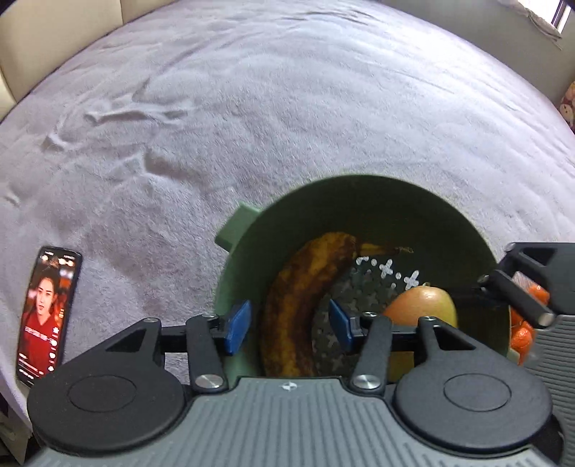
[request] what is distance of the surface at (x=360, y=245) to the camera
[cm]
[reply] Approx. 21.2cm.
[request] I need to know if the surface at (x=74, y=253) is closer than 50cm to the camera. Yes or no?
[reply] Yes.
[request] How far does the camera sit from the surface at (x=370, y=454) (cm)?
[reply] Approx. 3.8cm.
[request] Estimate how far from the lens the surface at (x=310, y=448) is. [cm]
[reply] Approx. 4.1cm.
